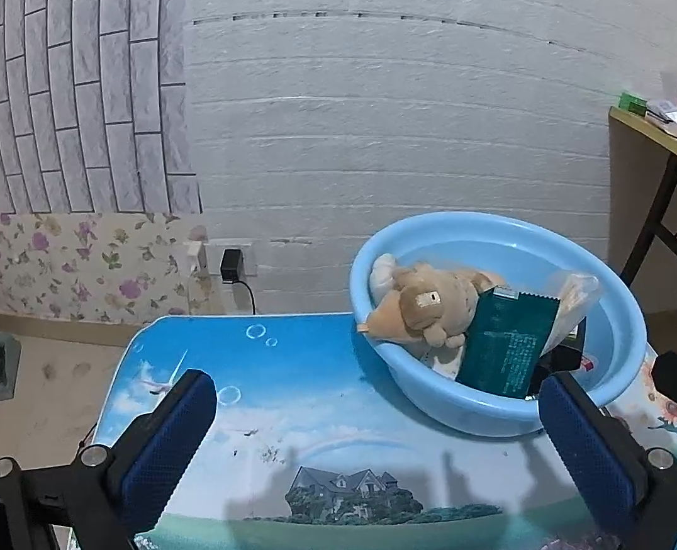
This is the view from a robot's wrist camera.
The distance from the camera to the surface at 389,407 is 30.9 centimetres.
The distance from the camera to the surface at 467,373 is 23.6 centimetres.
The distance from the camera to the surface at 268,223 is 81.8 centimetres.
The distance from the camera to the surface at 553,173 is 74.5 centimetres.
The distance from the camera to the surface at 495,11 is 54.3 centimetres.
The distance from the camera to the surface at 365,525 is 22.5 centimetres.
